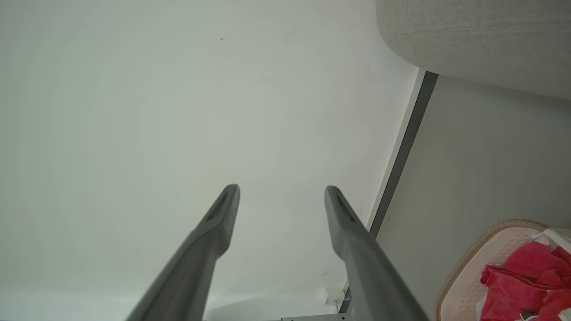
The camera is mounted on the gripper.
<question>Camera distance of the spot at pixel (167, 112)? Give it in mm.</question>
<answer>583 mm</answer>
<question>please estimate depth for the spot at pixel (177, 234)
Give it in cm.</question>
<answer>80.1 cm</answer>
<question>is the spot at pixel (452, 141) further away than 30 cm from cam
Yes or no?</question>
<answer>Yes</answer>
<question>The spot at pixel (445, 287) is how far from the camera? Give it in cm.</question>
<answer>40.0 cm</answer>
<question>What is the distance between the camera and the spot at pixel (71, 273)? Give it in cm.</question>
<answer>85.0 cm</answer>
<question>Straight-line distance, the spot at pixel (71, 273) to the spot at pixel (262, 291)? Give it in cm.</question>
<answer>80.9 cm</answer>
